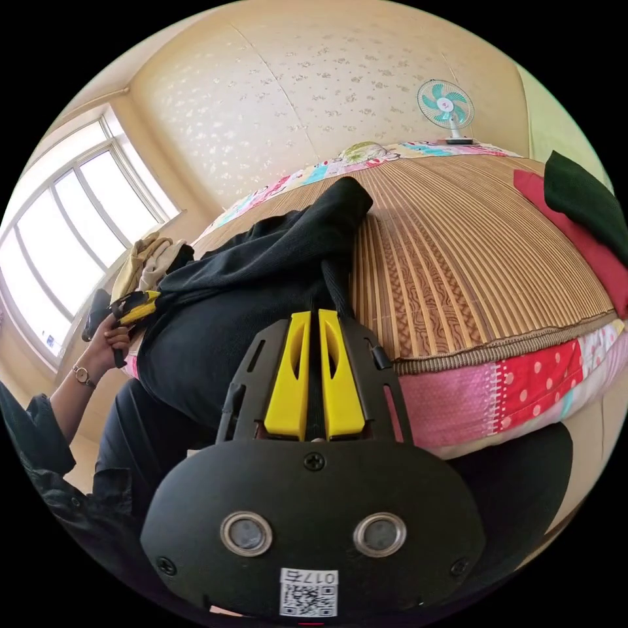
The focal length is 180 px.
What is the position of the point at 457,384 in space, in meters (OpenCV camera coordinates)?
(0.113, 0.051, 0.113)

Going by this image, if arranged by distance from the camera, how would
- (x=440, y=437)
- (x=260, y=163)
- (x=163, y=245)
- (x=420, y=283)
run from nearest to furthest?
1. (x=440, y=437)
2. (x=420, y=283)
3. (x=163, y=245)
4. (x=260, y=163)

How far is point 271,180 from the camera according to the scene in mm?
1470

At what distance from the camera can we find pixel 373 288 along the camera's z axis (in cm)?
20.3

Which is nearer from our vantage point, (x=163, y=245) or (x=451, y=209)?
(x=451, y=209)

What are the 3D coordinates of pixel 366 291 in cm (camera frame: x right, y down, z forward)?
(6.0, -3.3, 20.5)

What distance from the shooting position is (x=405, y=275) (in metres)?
0.19

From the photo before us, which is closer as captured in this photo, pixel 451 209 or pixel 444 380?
pixel 444 380

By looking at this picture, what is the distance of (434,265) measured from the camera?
0.18 m

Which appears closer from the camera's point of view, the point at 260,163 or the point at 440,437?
the point at 440,437

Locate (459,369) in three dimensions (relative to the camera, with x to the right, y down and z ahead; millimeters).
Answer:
(116, 40, 116)

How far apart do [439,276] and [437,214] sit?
0.561ft

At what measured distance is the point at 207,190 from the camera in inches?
60.52

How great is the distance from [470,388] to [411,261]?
16.0 centimetres

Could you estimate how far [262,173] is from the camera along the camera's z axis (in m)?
1.42

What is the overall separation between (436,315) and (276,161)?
1949 millimetres

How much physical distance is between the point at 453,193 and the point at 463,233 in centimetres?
20.6

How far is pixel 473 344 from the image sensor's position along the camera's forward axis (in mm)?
117

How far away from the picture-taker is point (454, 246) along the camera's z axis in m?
0.19

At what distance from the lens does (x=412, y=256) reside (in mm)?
209

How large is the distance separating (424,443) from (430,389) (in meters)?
0.04

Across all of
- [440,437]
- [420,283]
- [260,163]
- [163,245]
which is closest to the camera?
[440,437]
